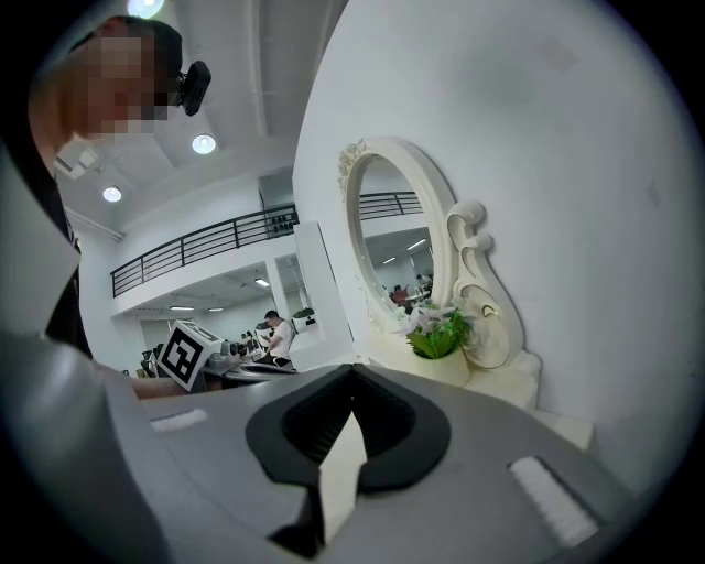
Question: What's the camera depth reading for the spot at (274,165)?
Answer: Approximately 13.2 ft

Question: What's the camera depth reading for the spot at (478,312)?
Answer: Approximately 0.9 ft

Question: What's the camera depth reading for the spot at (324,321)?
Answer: Approximately 5.0 ft

